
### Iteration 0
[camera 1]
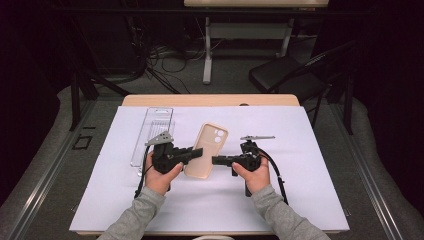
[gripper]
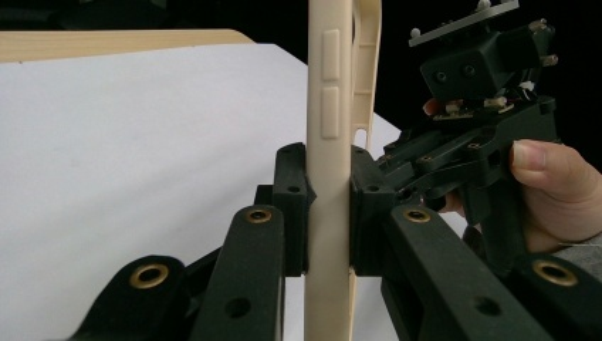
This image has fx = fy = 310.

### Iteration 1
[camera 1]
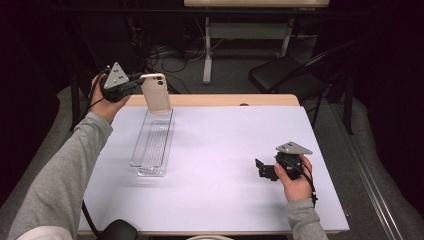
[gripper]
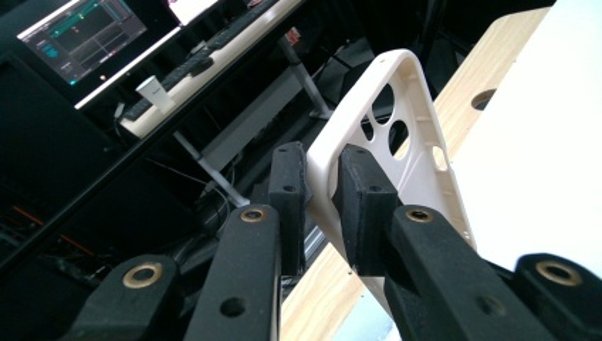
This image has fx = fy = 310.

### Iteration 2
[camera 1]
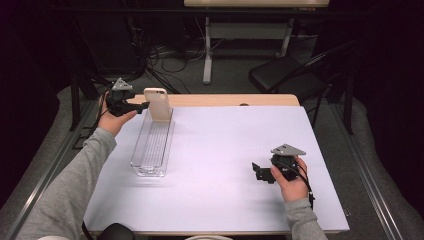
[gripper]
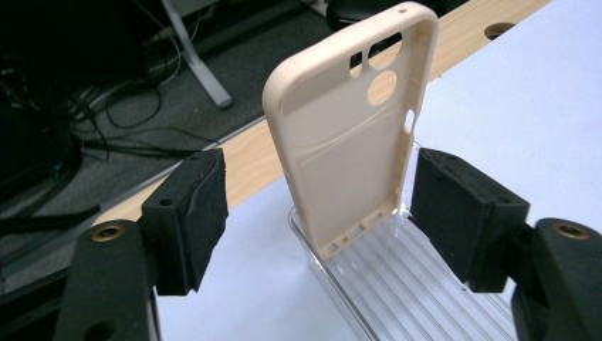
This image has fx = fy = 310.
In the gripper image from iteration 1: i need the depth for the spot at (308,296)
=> 38.0 centimeters
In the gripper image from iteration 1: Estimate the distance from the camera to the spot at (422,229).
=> 7.0 centimeters
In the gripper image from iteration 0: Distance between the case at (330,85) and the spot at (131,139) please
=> 24.3 centimeters
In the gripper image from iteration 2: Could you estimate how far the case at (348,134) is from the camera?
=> 16.1 centimeters
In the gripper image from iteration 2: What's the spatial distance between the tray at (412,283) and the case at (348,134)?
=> 12.9 centimeters
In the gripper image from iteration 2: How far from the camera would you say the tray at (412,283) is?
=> 22.1 centimeters
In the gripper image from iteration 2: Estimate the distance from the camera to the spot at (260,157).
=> 33.6 centimeters
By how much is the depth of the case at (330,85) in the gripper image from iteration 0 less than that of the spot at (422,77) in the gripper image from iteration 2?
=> 5.9 centimeters
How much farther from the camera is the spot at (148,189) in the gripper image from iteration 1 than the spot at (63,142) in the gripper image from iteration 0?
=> 116.1 centimeters
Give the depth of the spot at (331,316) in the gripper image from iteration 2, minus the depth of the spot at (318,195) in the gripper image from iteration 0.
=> 12.9 centimeters
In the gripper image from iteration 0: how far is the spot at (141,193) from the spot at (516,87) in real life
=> 26.6 centimeters
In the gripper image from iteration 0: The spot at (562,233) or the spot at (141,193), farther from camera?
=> the spot at (141,193)
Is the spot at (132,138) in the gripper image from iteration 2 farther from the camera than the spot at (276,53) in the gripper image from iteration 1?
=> no
